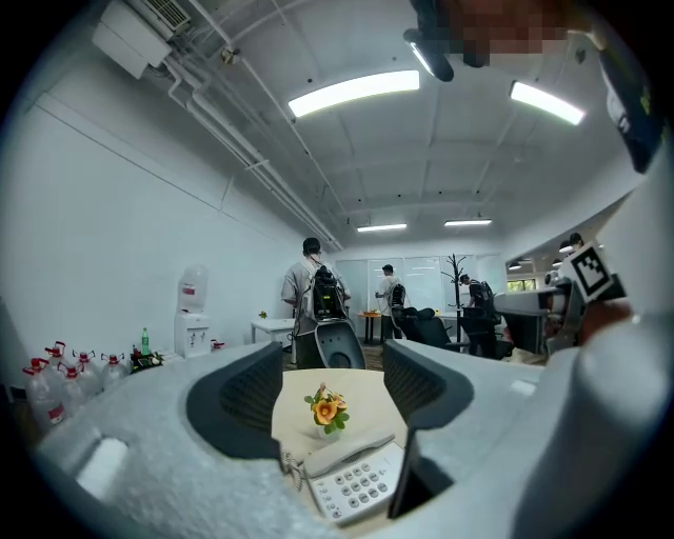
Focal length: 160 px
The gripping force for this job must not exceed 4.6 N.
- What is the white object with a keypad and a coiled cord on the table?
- A corded telephone
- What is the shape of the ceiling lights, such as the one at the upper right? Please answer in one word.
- Rectangular
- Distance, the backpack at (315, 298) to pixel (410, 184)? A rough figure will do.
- about 3.7 m
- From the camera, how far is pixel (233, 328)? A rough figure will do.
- about 1.9 m
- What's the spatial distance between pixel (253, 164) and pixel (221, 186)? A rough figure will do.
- about 0.5 m
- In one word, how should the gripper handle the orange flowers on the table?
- Gently
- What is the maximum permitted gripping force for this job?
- 4.6 N
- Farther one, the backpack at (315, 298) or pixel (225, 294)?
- pixel (225, 294)
